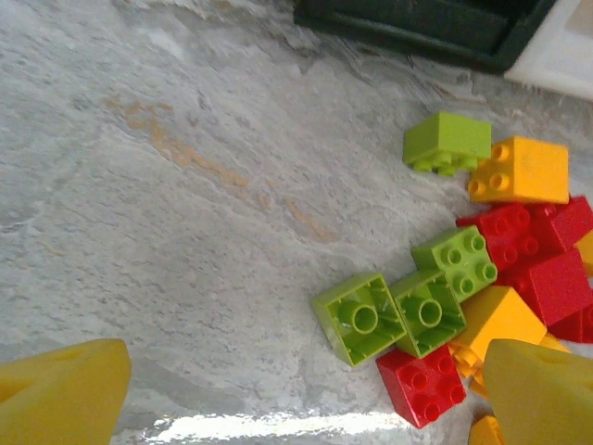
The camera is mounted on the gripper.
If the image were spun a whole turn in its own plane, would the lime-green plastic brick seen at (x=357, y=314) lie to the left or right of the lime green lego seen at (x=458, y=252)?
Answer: Left.
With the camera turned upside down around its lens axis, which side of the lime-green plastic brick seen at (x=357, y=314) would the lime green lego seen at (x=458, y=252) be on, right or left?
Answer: Left.
